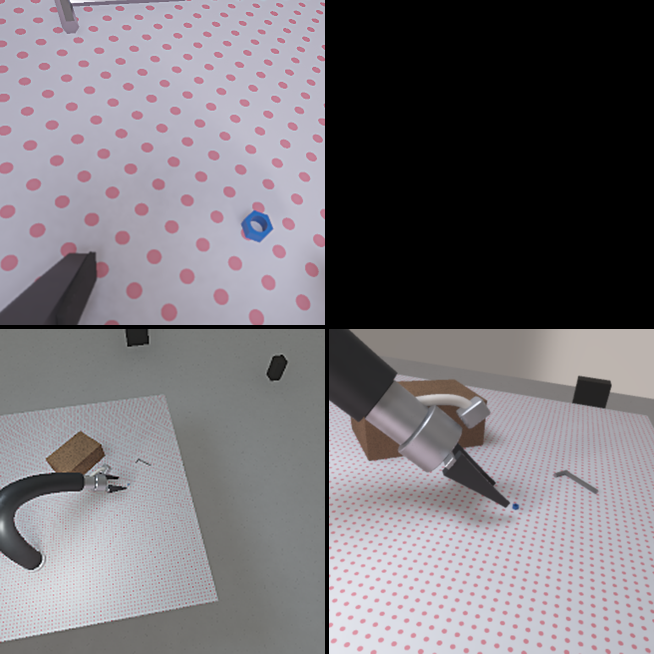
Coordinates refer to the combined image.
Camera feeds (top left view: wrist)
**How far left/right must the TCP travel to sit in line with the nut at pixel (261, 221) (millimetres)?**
18 millimetres to the right

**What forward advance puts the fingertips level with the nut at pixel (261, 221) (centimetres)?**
2.8 centimetres

